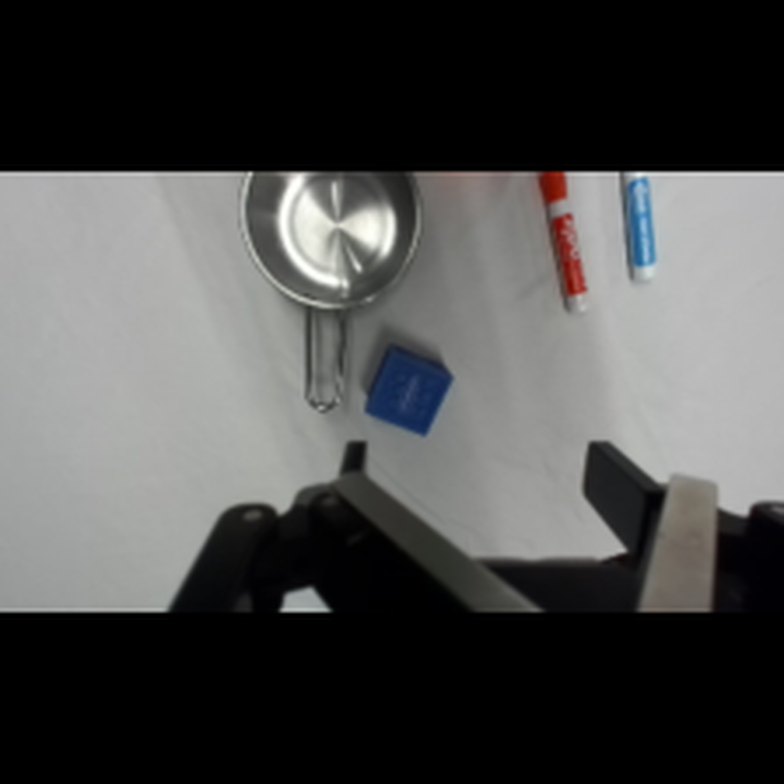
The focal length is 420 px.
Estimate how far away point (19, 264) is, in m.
0.36
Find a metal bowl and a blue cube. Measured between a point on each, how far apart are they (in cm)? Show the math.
Metal bowl: pixel (330, 232), depth ≈ 36.0 cm
Blue cube: pixel (407, 386), depth ≈ 34.8 cm
Gap across the image ≈ 14.7 cm
Depth gap = 36.0 - 34.8 = 1.2 cm
Straight-line distance = sqrt(gap across the image^2 + depth gap^2) = sqrt(14.7^2 + 1.2^2) = 14.7 cm
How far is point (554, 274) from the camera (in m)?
0.38
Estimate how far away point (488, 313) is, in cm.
38.3
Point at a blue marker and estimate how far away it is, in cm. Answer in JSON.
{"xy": [638, 225], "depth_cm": 35.5}
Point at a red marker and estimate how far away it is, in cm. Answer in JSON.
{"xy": [561, 236], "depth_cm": 35.5}
